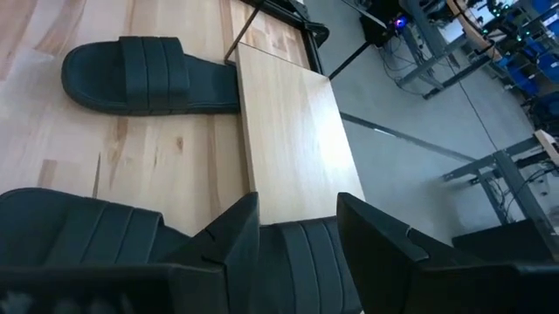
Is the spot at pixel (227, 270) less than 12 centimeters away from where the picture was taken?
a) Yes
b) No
a)
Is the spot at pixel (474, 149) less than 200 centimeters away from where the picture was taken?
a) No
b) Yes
a)
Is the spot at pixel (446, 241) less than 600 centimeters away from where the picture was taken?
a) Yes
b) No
a)
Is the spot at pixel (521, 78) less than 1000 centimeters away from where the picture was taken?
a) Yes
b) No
a)
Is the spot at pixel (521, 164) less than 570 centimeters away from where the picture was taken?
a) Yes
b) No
a)
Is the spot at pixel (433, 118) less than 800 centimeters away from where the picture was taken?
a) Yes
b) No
a)
